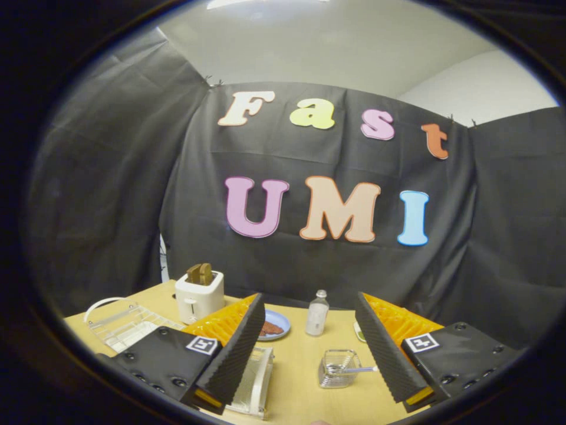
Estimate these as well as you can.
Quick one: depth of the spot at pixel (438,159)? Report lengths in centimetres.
Judging by eye, the spot at pixel (438,159) is 83.0 cm from the camera.

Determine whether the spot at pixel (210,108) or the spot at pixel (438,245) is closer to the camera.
Comparing how far the spot at pixel (210,108) and the spot at pixel (438,245) are from the camera, the nearer is the spot at pixel (438,245).

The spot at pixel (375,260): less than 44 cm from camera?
No.

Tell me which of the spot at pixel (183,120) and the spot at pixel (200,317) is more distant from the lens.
Of the spot at pixel (183,120) and the spot at pixel (200,317), the one sitting further away is the spot at pixel (183,120).

